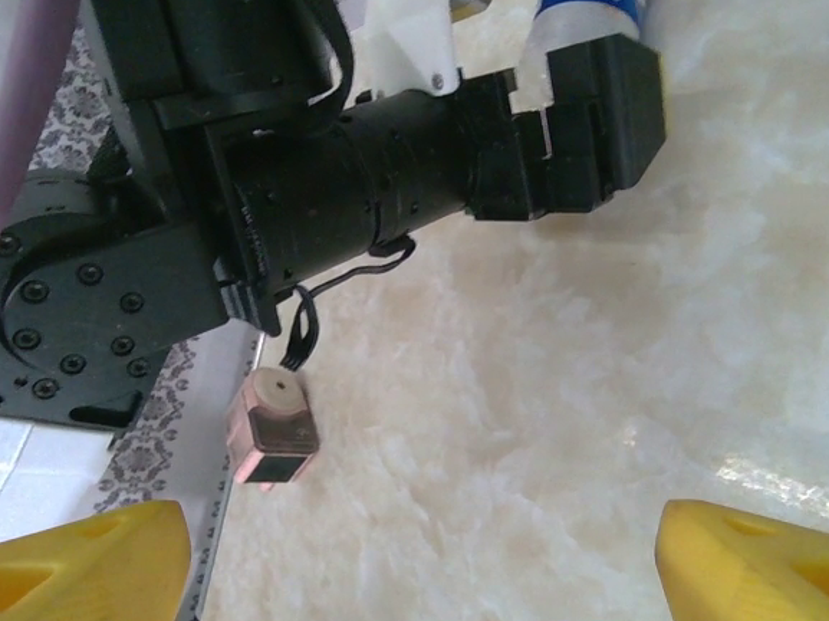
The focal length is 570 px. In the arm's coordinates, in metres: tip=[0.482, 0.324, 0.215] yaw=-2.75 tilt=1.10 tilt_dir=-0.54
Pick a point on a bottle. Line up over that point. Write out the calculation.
Bottle: pixel (589, 0)
Where the gripper would land: (811, 517)
Offset right in the image ~ -0.028 m
Offset up in the image ~ 0.244 m
Image right, in the arm's axes = (cos(yaw), sin(yaw)) = (cos(-2.75), sin(-2.75)) = (-0.924, -0.382)
Image up, in the arm's axes = (-sin(yaw), cos(yaw)) = (0.382, -0.924)
Move = offset right * image right + offset up * image up = -0.028 * (-0.924, -0.382) + 0.244 * (0.382, -0.924) = (0.119, -0.215) m
New position = tip + move = (0.482, 0.324) + (0.119, -0.215) = (0.601, 0.109) m
Length of the move = sqrt(0.119**2 + (-0.215)**2) = 0.246 m
Lined up before moving (within 0.02 m)? 0.246 >= 0.02, so no
